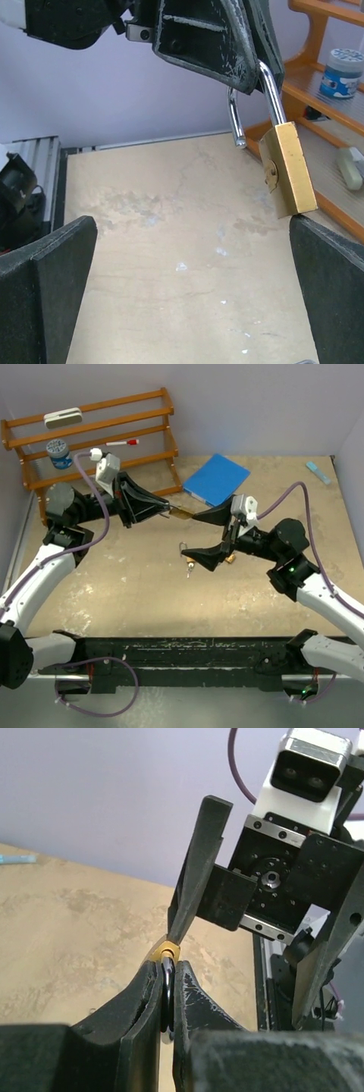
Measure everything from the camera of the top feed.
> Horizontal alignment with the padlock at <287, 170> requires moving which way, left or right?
right
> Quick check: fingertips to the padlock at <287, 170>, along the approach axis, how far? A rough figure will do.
about 1 centimetre
